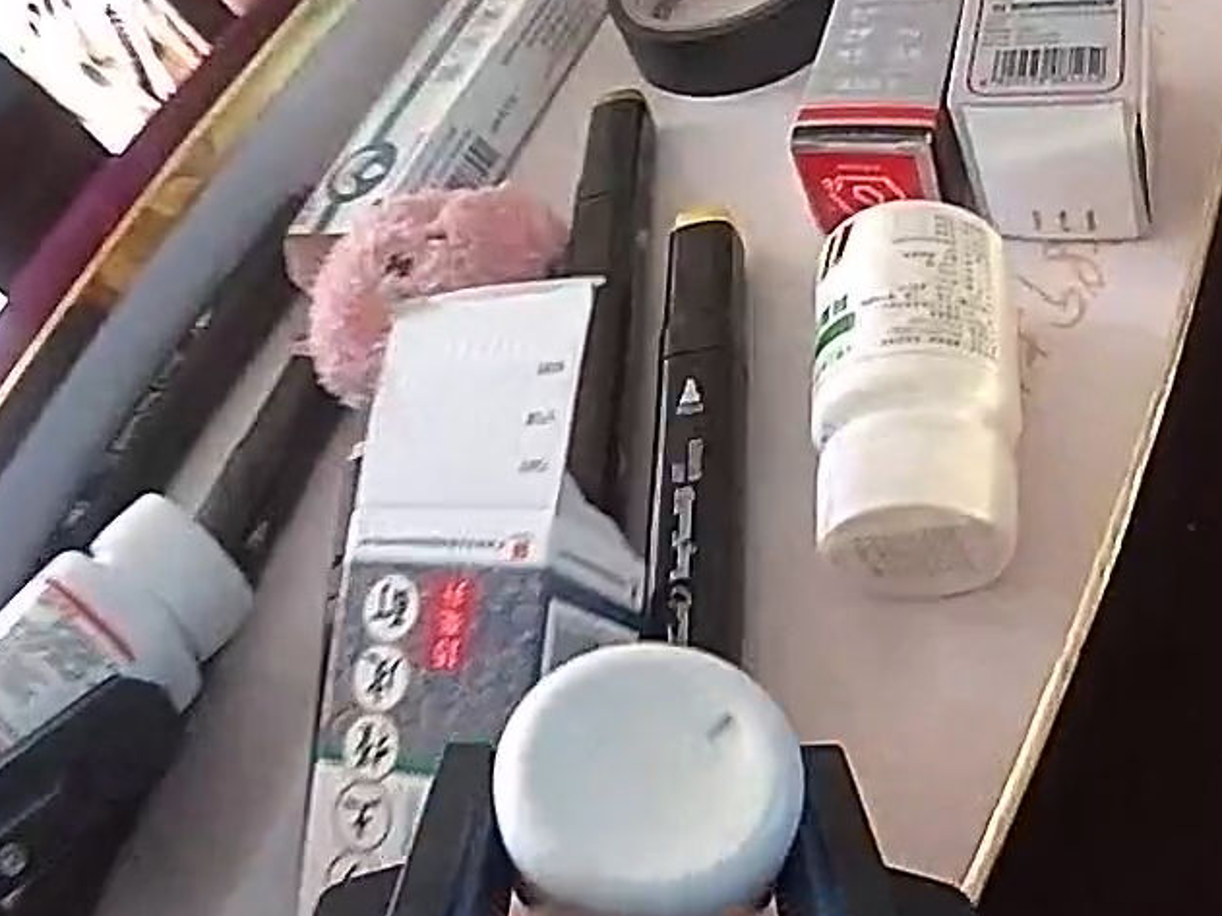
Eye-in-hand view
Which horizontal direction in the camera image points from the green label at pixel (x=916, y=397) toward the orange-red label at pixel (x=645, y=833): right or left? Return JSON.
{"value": "left"}
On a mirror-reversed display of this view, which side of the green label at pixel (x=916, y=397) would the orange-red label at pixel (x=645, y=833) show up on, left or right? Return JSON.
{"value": "right"}
